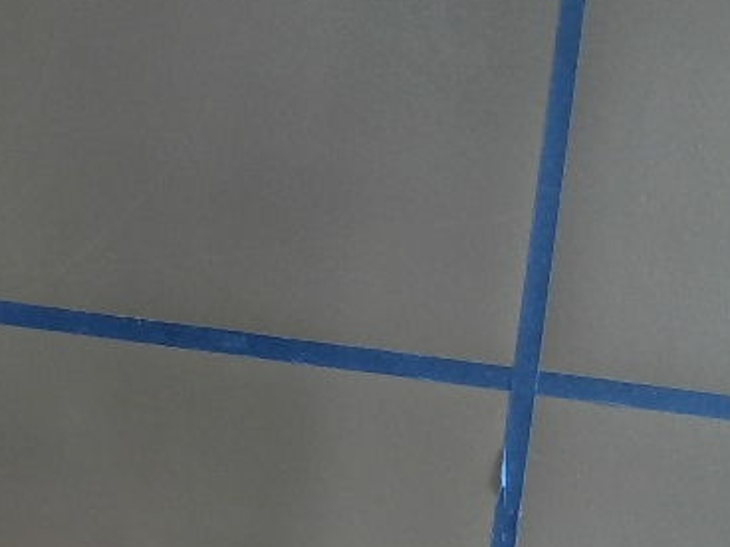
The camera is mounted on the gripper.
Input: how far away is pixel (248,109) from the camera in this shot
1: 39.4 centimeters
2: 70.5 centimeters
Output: 1: 39.4 centimeters
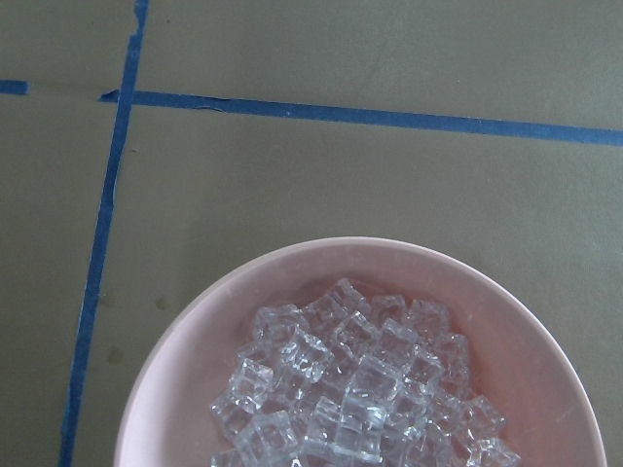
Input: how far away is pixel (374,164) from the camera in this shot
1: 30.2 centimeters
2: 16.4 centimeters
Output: 1: 30.2 centimeters
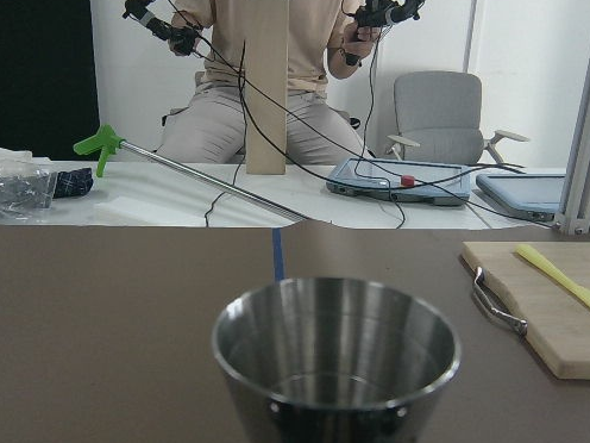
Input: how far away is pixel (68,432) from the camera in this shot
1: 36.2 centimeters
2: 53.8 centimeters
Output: 1: 36.2 centimeters
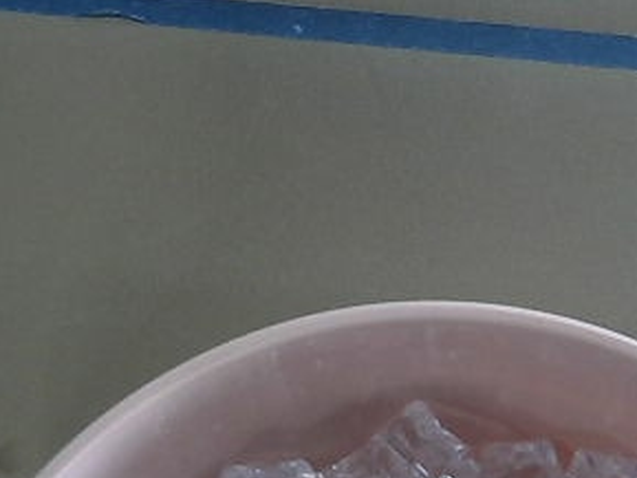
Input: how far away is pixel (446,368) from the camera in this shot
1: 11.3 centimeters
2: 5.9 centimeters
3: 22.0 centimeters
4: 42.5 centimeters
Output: 3: 22.0 centimeters
